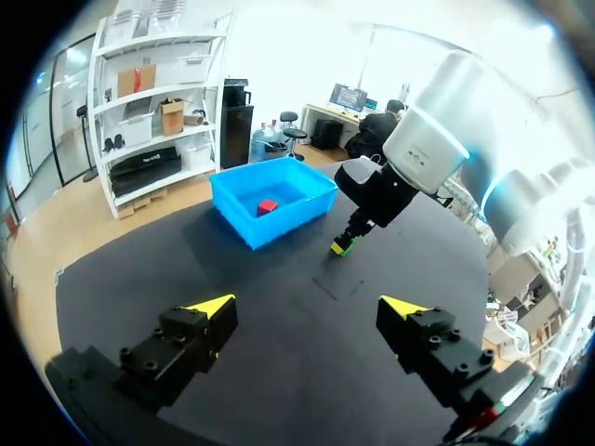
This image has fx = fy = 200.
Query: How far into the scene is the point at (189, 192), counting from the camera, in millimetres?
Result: 1500mm
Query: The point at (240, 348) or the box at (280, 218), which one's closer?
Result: the point at (240, 348)
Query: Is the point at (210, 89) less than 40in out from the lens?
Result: no
